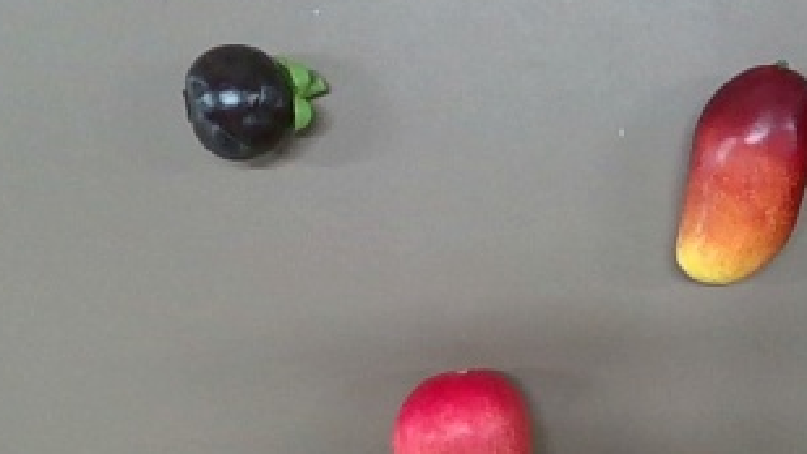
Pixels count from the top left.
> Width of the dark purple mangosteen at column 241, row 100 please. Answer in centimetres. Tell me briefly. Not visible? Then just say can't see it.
Something like 6.4 centimeters.
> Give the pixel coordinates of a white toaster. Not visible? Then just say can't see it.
can't see it
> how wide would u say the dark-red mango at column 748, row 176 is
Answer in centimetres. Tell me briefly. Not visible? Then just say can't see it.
Looks like 6.2 centimeters.
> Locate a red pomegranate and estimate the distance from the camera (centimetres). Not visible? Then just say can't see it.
column 463, row 444, 53.1 centimeters
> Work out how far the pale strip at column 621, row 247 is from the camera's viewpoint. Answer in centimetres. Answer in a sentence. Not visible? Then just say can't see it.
can't see it
